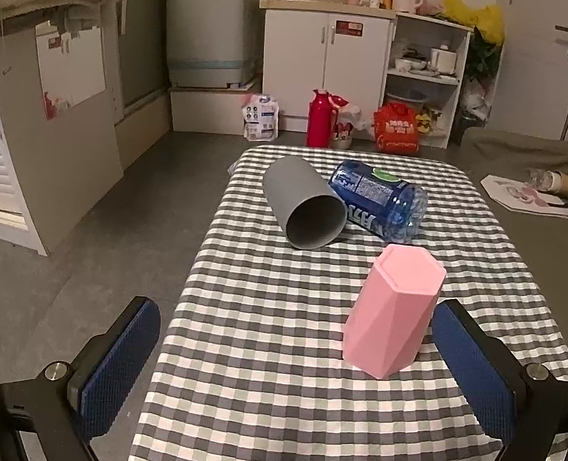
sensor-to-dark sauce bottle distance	no dark sauce bottle in this image
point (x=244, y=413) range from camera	8.7 inches
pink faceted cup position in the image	(x=391, y=311)
